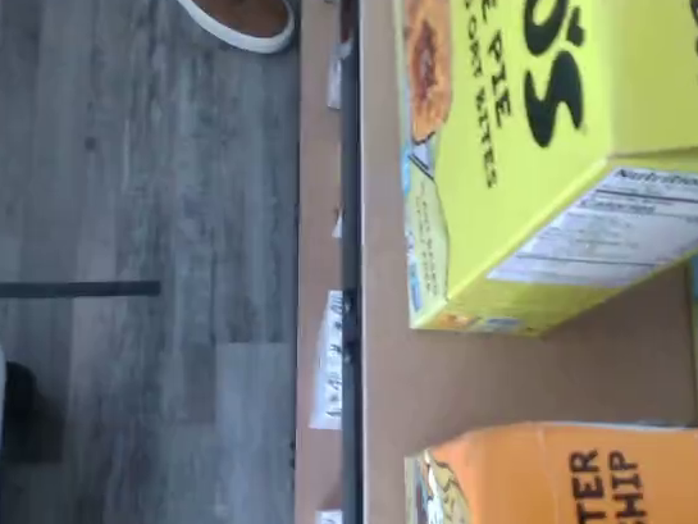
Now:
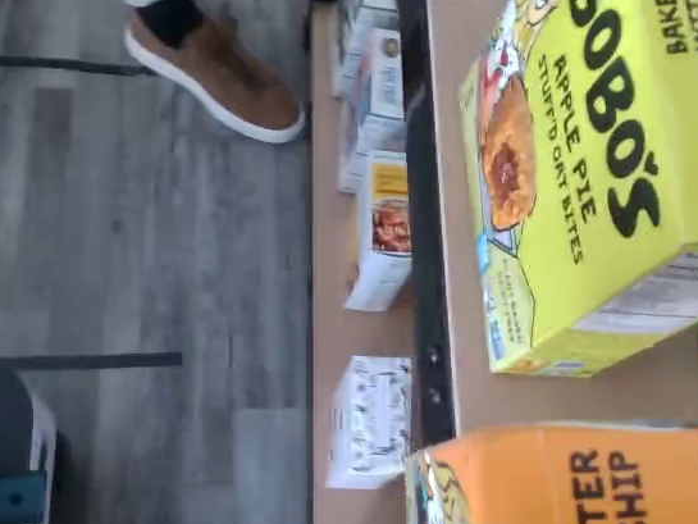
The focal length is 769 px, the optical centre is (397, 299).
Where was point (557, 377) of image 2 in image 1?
[495, 335]
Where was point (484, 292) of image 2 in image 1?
[405, 225]
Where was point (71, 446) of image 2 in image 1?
[40, 379]
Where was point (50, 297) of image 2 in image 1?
[21, 221]
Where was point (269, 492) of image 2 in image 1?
[252, 430]
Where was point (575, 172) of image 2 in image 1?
[490, 52]
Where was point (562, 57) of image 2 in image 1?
out of view
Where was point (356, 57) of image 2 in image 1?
out of view
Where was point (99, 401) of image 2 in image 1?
[73, 332]
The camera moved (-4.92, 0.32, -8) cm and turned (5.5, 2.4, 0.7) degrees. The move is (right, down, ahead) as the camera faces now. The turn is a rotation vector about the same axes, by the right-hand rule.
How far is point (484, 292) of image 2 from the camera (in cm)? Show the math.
In image 1: (405, 225)
Lens distortion: small
With the camera's turn undone = (405, 225) rotated by (-5.5, -2.4, -0.7) degrees = (372, 299)
Shift in x = 372 - 484 = -112 px
Pixels from centre = 372 - 397 = -25 px
Depth = (focal length · move right - pixels from centre · move ahead) / shift = (769 · (-4.92) - (-25) · (-8)) / (-112) = (-3783.48 - 200) / (-112) = -3983.48 / (-112) = 35.6 cm
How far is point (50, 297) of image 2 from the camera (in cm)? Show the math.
In image 1: (21, 221)
Lens distortion: small
With the camera's turn undone = (21, 221) rotated by (-5.5, -2.4, -0.7) degrees = (-18, 299)
Shift in x = -18 - 50 = -68 px
Pixels from centre = -18 - 397 = -415 px
Depth = (focal length · move right - pixels from centre · move ahead) / shift = (769 · (-4.92) - (-415) · (-8)) / (-68) = (-3783.48 - 3320) / (-68) = -7103.48 / (-68) = 104.5 cm
